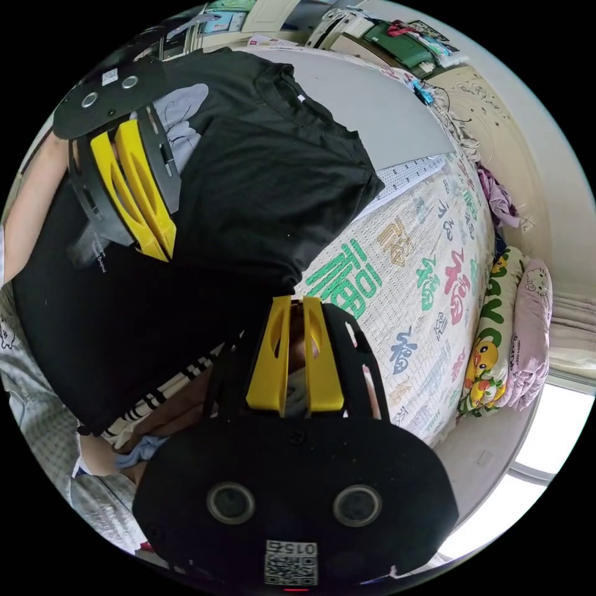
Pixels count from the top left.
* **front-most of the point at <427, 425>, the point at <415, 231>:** the point at <415, 231>
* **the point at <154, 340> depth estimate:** 18.2 cm
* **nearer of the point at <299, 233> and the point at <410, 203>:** the point at <299, 233>
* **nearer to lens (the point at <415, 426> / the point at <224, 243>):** the point at <224, 243>
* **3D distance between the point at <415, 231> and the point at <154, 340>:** 54.1 cm
